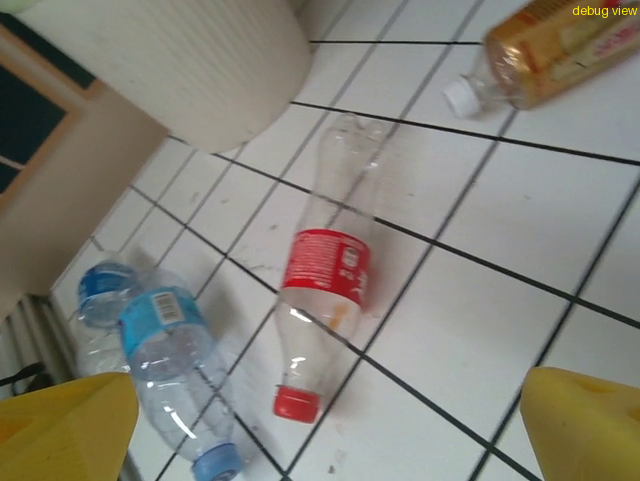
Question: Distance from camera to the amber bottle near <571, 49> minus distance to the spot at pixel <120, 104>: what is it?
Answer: about -15.2 inches

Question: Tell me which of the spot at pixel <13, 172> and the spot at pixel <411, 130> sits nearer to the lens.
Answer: the spot at pixel <411, 130>

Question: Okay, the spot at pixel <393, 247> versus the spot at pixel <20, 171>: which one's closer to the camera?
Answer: the spot at pixel <393, 247>

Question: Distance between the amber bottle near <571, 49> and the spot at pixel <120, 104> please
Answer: about 25.1 inches

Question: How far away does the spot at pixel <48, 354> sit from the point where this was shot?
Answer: about 20.4 inches

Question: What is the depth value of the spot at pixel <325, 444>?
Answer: about 10.7 inches

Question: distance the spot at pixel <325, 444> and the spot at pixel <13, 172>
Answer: about 23.9 inches

